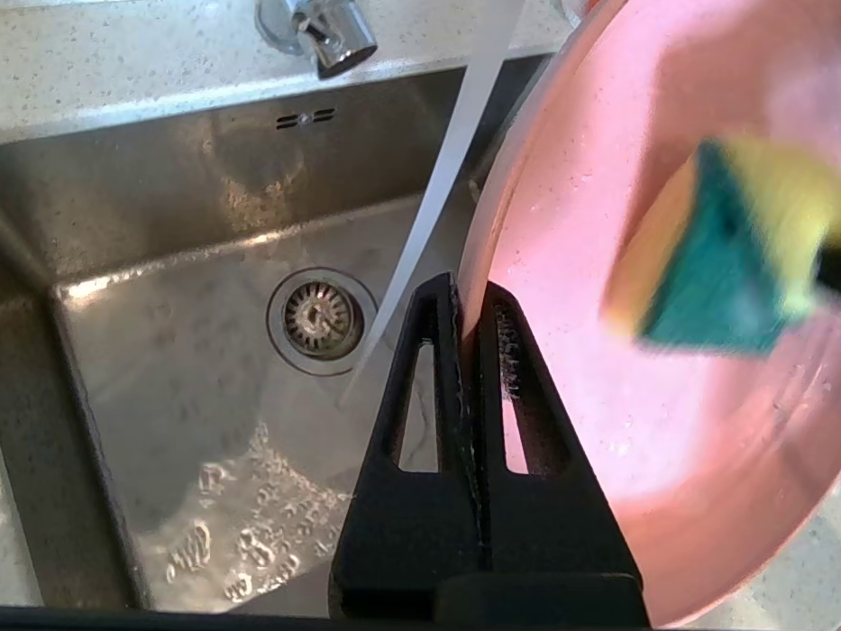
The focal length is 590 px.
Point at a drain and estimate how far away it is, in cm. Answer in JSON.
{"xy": [323, 308], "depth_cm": 62.4}
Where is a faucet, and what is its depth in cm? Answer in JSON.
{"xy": [311, 20], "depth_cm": 37.5}
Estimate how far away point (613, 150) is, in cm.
14.9
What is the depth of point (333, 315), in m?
0.625
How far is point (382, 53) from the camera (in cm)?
48.5
